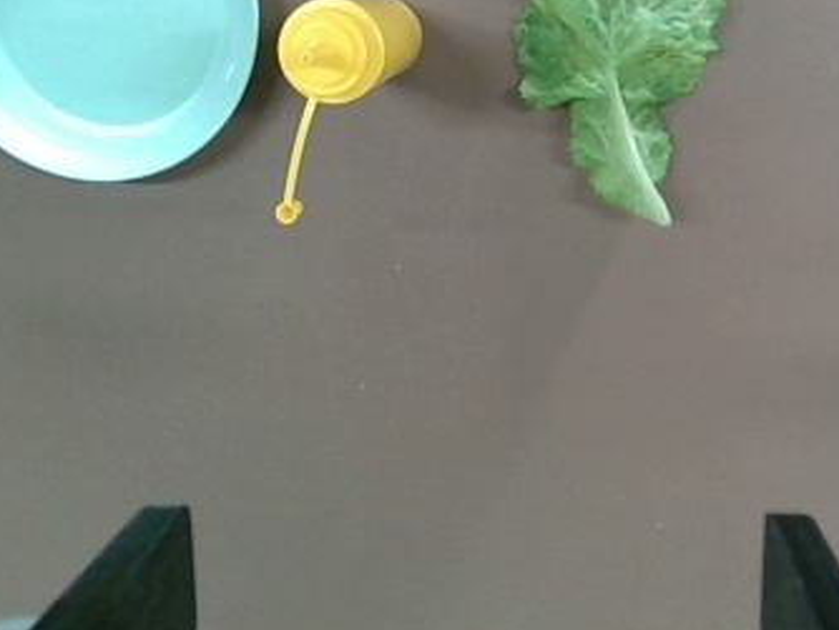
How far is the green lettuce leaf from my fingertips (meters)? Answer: 0.417
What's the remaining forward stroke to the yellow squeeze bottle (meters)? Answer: 0.270
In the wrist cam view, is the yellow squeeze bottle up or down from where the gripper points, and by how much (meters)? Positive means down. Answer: -0.088
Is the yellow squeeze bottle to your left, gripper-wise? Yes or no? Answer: Yes
